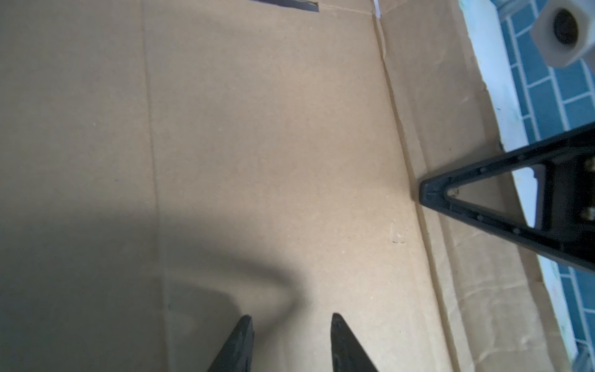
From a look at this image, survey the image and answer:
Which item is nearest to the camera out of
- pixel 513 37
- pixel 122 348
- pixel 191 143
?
pixel 122 348

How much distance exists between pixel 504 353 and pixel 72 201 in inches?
9.44

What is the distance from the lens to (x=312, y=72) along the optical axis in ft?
0.497

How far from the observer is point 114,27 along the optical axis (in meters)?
0.103

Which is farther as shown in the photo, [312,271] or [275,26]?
[275,26]

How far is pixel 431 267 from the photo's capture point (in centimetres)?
14.5

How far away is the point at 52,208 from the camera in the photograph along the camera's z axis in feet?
0.271

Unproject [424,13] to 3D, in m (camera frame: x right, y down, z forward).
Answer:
(0.097, -0.128, 0.150)

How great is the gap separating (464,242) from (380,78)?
124 millimetres

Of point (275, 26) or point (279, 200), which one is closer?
point (279, 200)

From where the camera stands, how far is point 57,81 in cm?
9.1

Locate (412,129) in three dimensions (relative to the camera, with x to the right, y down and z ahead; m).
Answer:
(0.089, -0.049, 0.149)

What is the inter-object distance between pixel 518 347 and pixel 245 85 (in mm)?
219

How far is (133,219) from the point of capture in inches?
3.66

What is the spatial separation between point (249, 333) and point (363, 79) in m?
0.168

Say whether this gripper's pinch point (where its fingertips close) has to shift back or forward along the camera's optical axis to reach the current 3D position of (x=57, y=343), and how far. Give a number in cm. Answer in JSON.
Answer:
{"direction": "back", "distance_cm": 1.8}

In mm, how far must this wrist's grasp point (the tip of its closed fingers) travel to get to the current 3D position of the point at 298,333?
29

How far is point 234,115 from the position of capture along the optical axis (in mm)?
123

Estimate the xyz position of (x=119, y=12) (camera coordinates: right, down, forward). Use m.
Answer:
(-0.086, -0.090, 0.105)

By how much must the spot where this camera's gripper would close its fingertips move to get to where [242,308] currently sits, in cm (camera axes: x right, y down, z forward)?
(-2.3, -0.1, 1.3)

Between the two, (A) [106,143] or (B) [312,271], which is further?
(B) [312,271]

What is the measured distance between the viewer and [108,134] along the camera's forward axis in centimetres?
9.5

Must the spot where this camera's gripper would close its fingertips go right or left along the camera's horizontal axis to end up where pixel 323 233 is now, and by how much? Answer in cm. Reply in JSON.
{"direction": "right", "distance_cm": 2.2}

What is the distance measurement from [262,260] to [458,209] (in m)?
0.122

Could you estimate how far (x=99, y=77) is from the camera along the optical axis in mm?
97

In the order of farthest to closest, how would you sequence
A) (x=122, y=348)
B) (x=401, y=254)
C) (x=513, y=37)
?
(x=513, y=37), (x=401, y=254), (x=122, y=348)

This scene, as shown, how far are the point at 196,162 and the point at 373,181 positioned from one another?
0.359 feet
